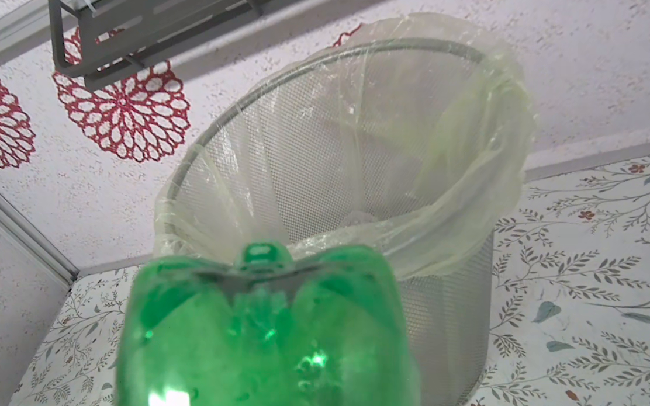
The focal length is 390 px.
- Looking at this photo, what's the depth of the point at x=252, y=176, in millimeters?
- Approximately 397 millimeters.
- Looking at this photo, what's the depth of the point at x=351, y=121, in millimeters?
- Approximately 414 millimeters.
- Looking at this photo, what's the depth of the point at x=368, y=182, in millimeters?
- Approximately 455 millimeters.
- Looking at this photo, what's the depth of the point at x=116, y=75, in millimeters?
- Approximately 453 millimeters.
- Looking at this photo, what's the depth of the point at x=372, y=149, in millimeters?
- Approximately 430 millimeters.
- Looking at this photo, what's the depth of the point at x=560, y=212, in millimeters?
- Approximately 541 millimeters.
